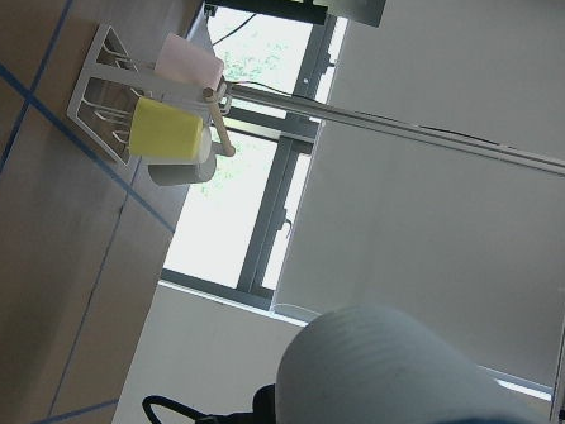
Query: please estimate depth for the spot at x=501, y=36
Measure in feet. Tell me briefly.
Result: 8.9 ft.
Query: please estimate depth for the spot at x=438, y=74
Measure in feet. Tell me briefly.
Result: 8.8 ft.
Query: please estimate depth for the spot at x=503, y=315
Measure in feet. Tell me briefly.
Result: 8.3 ft.
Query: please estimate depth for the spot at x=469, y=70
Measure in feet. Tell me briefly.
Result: 8.8 ft.
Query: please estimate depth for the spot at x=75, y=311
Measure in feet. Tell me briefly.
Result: 3.0 ft.
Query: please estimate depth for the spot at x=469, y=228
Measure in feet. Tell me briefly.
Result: 8.4 ft.
